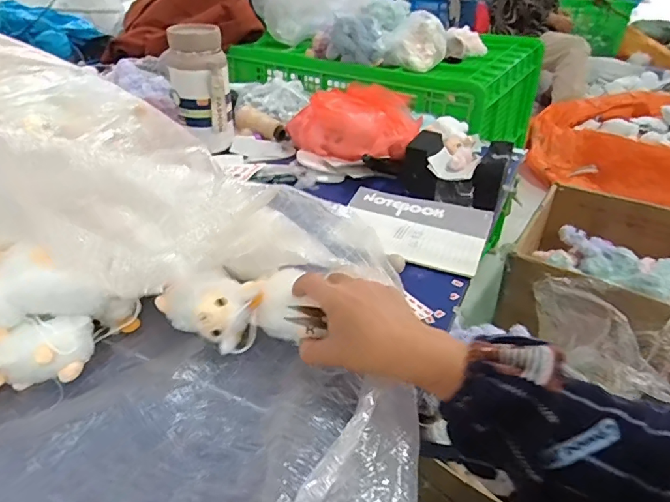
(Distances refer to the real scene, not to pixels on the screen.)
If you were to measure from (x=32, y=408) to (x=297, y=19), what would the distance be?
104.5 centimetres

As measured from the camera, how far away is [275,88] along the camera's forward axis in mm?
1005

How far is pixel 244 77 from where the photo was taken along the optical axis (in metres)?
1.17

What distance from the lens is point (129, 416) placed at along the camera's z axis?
38.8 cm

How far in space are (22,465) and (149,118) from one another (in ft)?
1.13

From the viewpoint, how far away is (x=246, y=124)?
0.94 metres

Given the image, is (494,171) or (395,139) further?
(395,139)

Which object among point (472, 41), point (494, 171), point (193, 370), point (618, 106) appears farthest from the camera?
point (618, 106)

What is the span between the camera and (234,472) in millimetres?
367

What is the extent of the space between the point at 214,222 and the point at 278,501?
0.24 meters

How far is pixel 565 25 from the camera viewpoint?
2.48 m

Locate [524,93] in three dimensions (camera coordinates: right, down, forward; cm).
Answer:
(48.8, -40.6, 124.4)

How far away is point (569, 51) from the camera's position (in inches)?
90.27

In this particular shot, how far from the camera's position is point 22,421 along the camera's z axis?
0.39m

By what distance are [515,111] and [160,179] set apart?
1.04m

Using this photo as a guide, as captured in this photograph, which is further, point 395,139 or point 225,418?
point 395,139

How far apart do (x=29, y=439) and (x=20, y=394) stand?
6.1cm

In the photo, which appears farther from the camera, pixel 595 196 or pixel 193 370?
pixel 595 196

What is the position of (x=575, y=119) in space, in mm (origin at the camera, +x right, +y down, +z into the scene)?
(1192, -652, 2391)

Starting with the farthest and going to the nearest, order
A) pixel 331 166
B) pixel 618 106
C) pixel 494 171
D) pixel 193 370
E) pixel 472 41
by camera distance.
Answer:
pixel 618 106 > pixel 472 41 > pixel 331 166 > pixel 494 171 > pixel 193 370

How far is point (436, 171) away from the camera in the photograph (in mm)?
736

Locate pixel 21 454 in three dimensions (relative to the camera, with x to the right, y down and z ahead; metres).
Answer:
(-0.235, 0.153, 0.367)

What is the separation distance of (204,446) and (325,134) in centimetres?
57.7
